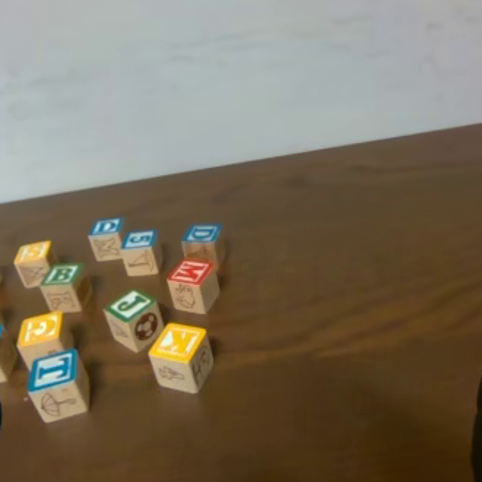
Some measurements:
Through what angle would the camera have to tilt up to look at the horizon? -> 32°.
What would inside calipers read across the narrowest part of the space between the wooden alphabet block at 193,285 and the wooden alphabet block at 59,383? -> 8.9 centimeters.
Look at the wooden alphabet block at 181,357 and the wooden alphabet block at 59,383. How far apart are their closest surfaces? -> 4.1 centimeters.
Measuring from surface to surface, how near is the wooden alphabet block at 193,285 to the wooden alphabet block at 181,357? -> 4.7 centimeters.
